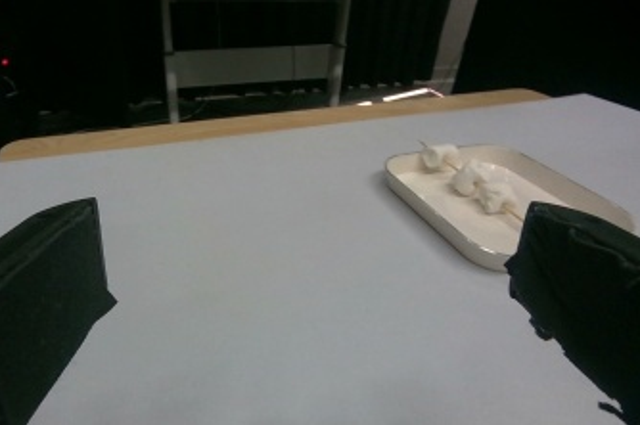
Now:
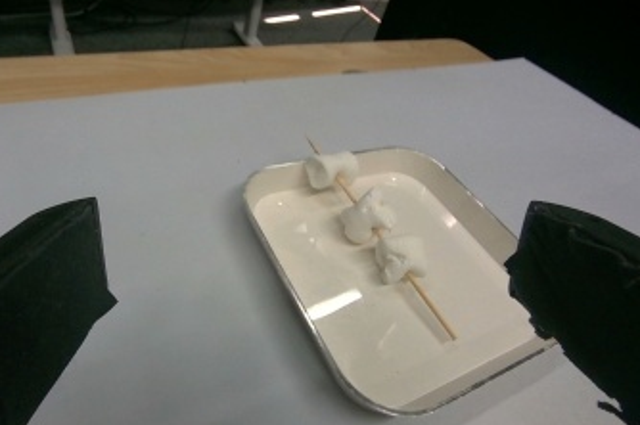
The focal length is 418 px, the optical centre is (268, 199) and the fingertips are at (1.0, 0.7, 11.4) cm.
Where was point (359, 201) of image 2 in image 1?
[462, 168]
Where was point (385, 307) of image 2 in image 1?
[491, 226]
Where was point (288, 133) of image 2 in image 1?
[402, 145]
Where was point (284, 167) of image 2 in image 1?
[408, 155]
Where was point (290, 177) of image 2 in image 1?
[412, 163]
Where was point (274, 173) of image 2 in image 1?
[402, 158]
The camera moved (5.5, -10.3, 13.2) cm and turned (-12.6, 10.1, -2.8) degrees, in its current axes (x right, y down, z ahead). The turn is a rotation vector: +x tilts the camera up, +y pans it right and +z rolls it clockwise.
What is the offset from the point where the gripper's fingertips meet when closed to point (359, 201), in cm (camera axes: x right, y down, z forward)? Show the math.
Match in image 1: (462, 168)
Lens distortion: small
Corrected for the turn = (462, 168) rotated by (12.6, -10.1, 2.8) degrees = (387, 85)
Parallax in y = 85 - 201 = -116 px
Pixels from centre = 85 - 199 = -114 px
Depth = (focal length · move down - pixels from centre · move ahead) / parallax = (418 · (-10.3) - (-114) · 13.2) / (-116) = (-4305.4 - (-1504.8)) / (-116) = -2800.6 / (-116) = 24.1 cm
Right of the camera = (x - centre x) · depth / focal length = (359 - 268) · 24.1 / 418 = 5.2 cm
Down from the camera = (y - centre y) · depth / focal length = (201 - 199) · 24.1 / 418 = 0.1 cm
From the fingertips = (right, down, depth) - fingertips = (5.2, 0.1, 24.1) - (1.0, 0.7, 11.4) = (4.2, -0.6, 12.7) cm
Between the fingers? no
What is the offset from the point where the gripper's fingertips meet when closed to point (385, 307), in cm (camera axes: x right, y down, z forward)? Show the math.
Match in image 1: (491, 226)
Lens distortion: small
Corrected for the turn = (491, 226) rotated by (12.6, -10.1, 2.8) degrees = (405, 143)
Parallax in y = 143 - 307 = -164 px
Pixels from centre = 143 - 199 = -56 px
Depth = (focal length · move down - pixels from centre · move ahead) / parallax = (418 · (-10.3) - (-56) · 13.2) / (-164) = (-4305.4 - (-739.2)) / (-164) = -3566.2 / (-164) = 21.7 cm
Right of the camera = (x - centre x) · depth / focal length = (385 - 268) · 21.7 / 418 = 6.1 cm
Down from the camera = (y - centre y) · depth / focal length = (307 - 199) · 21.7 / 418 = 5.6 cm
From the fingertips = (right, down, depth) - fingertips = (6.1, 5.6, 21.7) - (1.0, 0.7, 11.4) = (5.1, 4.9, 10.3) cm
Between the fingers? no
